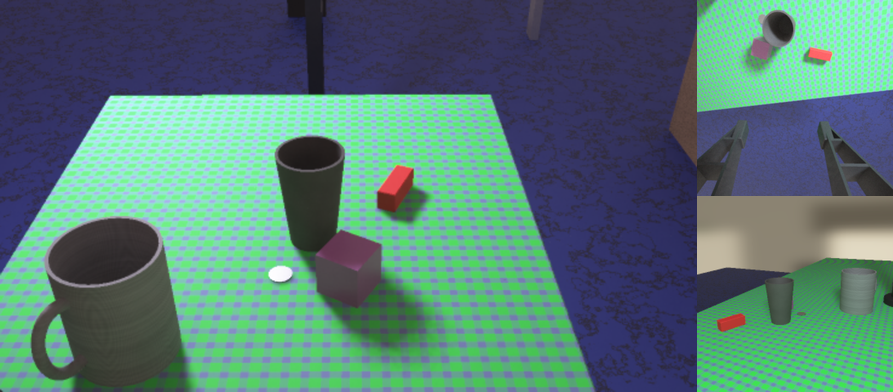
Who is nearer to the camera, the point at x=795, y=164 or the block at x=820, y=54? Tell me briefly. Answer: The block at x=820, y=54, by the look of it.
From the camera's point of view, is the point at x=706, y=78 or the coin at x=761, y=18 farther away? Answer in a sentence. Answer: The point at x=706, y=78 is the more distant one.
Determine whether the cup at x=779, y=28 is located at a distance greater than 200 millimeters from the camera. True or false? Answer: True
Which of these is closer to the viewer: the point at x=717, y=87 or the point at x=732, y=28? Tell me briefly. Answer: The point at x=732, y=28.
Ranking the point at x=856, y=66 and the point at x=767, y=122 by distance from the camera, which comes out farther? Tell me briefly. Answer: Farther: the point at x=767, y=122
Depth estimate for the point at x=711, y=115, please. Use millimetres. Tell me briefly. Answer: Close to 1918 millimeters.
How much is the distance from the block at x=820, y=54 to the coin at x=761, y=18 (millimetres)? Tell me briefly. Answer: Around 180 millimeters.
